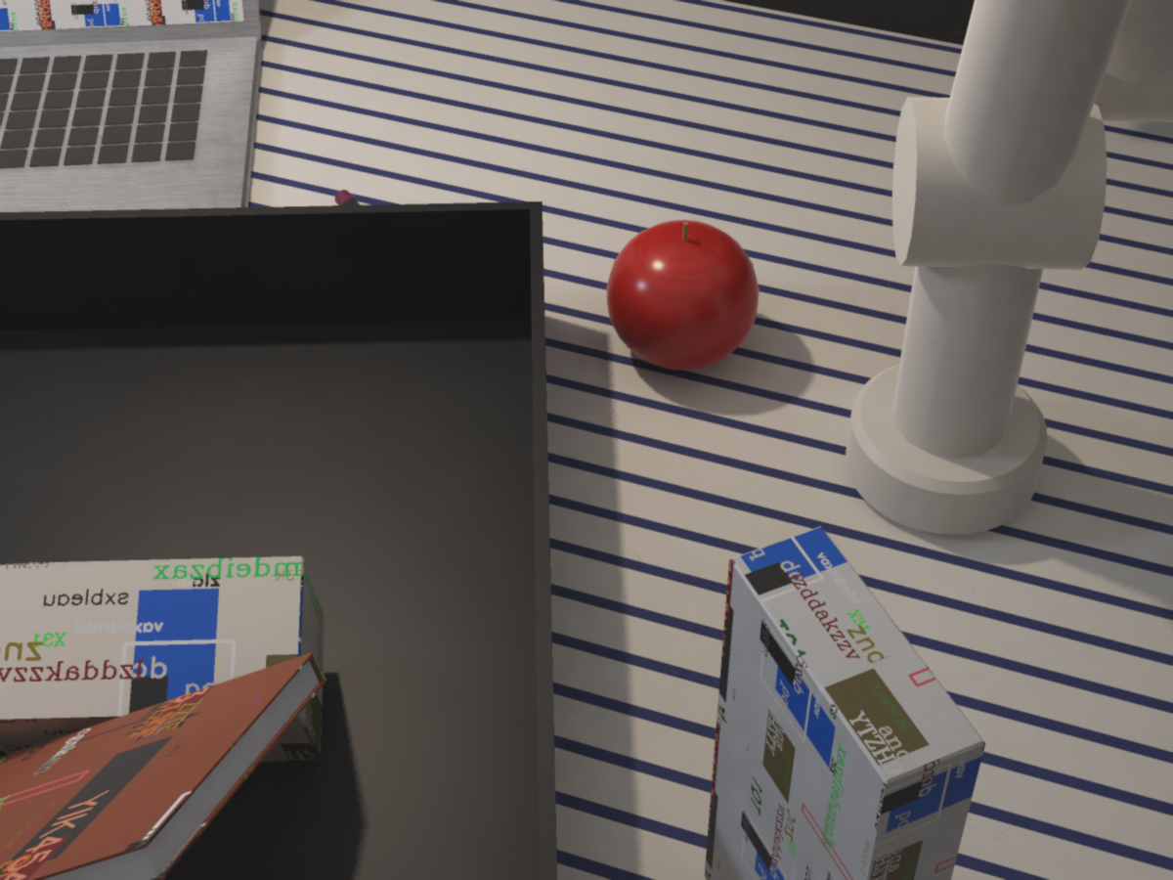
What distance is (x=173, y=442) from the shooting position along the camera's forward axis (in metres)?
0.897

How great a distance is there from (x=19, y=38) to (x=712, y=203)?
0.442 m

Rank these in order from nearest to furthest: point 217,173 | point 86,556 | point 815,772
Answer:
point 815,772
point 86,556
point 217,173

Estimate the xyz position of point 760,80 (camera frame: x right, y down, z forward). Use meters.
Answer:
(0.106, -0.219, 1.122)

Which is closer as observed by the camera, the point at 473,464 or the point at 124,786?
the point at 124,786

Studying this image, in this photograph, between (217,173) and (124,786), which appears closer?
(124,786)

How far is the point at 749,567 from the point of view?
0.592 meters

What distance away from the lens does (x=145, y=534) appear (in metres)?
0.855

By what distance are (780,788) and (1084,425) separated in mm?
365

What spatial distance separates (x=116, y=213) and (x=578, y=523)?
27.7 cm

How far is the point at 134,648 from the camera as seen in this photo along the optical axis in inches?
28.00

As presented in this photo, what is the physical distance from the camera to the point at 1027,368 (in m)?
0.938

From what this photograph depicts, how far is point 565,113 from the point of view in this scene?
3.601 ft

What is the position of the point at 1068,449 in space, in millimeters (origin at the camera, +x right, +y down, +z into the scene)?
(235, 5, 897)

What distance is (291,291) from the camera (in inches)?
37.14

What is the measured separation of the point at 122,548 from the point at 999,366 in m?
0.405

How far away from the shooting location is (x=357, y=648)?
0.807 metres

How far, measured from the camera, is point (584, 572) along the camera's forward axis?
33.13 inches

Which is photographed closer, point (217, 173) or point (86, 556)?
point (86, 556)

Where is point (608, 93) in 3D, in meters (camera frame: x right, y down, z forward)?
(0.013, -0.209, 1.113)

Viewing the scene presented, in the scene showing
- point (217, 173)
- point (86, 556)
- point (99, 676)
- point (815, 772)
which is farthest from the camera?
point (217, 173)

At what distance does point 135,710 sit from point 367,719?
0.369 feet

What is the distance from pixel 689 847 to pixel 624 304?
283mm
